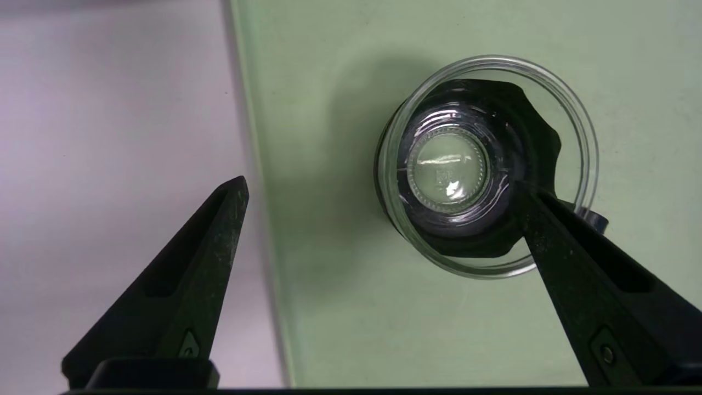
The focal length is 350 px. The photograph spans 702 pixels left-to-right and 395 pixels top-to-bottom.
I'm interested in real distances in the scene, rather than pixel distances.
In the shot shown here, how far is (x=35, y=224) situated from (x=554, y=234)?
0.685ft

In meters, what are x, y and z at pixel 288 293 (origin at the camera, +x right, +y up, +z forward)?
(-0.030, -0.045, 0.169)

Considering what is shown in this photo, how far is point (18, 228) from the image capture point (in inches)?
6.24

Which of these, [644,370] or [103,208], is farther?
[103,208]

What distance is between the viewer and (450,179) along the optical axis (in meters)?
0.168

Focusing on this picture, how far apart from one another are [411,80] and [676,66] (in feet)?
0.433

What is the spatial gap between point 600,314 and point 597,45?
148mm

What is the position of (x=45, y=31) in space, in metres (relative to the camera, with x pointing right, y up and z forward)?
(-0.133, 0.074, 0.153)

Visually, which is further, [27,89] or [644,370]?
[27,89]

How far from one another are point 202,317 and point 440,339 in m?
0.127

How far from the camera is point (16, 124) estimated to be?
155 mm

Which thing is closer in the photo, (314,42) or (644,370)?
(644,370)

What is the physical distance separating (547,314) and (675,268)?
0.072 metres

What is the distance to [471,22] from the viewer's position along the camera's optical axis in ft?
0.536

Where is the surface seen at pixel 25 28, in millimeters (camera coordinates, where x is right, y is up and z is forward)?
(-141, 74, 153)

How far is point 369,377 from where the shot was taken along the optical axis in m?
0.173

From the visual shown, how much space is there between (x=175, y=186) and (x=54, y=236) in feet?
0.196

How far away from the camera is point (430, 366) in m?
0.175

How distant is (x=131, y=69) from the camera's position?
157 millimetres

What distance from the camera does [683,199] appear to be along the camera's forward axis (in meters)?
0.177

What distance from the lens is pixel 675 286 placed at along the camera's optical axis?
181mm
